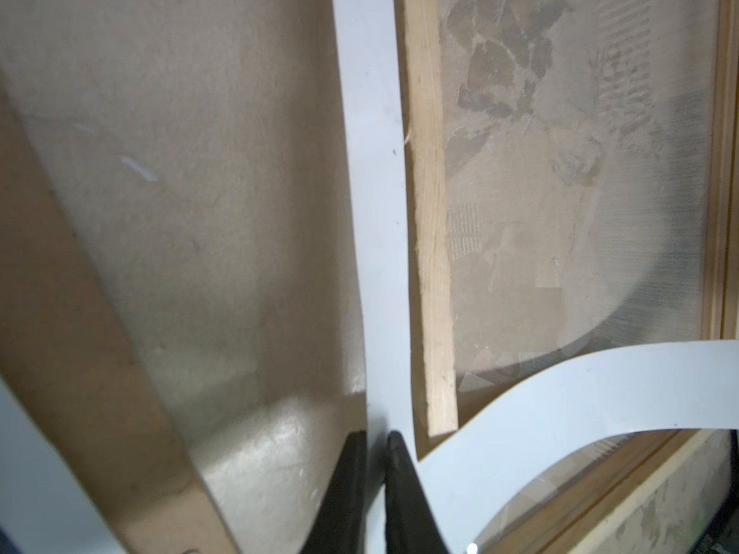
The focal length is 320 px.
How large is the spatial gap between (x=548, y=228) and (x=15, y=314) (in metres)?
0.205

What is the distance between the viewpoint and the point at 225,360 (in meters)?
0.103

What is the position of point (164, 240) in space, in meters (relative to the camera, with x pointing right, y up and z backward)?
(-0.058, 0.010, -0.092)

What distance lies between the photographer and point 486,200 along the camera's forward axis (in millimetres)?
147

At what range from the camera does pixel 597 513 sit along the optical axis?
19.0 cm

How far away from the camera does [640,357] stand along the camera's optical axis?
7.63 inches

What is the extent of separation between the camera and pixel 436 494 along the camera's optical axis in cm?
13.7

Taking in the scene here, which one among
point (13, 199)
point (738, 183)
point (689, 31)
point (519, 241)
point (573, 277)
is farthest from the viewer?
point (738, 183)

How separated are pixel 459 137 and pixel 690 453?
0.289m

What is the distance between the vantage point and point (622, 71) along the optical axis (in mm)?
188

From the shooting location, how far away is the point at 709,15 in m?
0.234

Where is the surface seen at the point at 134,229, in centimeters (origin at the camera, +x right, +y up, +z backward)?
(-6.4, 1.2, -8.8)

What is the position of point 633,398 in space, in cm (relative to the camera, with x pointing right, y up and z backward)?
(15.9, -6.9, -19.3)

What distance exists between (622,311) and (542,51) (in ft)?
0.535

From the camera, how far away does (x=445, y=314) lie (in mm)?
118

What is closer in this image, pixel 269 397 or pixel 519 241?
pixel 269 397

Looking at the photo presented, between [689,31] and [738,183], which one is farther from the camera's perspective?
[738,183]

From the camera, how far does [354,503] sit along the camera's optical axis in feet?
0.225

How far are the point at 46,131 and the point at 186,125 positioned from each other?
30mm

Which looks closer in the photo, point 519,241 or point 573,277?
point 519,241

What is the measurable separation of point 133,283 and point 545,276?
181mm

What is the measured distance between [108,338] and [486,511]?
0.167 m

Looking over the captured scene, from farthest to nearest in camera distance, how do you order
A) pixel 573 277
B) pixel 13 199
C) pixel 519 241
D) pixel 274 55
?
pixel 573 277, pixel 519 241, pixel 274 55, pixel 13 199
